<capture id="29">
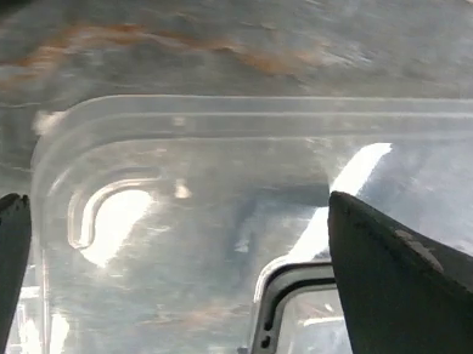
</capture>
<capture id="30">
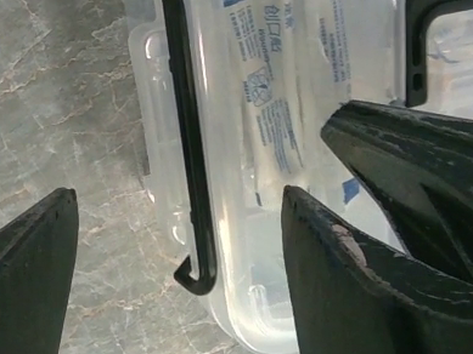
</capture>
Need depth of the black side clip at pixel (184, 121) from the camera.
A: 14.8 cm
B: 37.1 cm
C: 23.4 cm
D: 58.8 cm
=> A
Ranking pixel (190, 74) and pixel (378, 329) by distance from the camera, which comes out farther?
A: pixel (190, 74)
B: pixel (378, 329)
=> A
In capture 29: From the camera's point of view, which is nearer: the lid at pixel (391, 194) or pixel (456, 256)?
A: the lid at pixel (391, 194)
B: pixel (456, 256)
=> B
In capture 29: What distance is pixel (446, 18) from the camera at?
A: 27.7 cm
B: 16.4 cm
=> B
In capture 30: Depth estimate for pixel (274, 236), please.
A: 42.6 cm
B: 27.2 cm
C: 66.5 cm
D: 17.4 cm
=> D
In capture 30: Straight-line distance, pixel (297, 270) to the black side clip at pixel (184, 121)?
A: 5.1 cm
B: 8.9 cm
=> A
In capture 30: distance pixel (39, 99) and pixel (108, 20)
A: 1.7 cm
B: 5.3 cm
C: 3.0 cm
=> B
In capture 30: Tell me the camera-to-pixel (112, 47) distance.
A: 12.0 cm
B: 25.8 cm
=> B
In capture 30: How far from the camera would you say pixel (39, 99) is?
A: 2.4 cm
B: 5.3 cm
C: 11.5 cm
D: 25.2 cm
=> D
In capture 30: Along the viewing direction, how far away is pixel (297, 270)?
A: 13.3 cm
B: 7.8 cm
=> A
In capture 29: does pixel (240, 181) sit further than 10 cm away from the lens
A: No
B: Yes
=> B
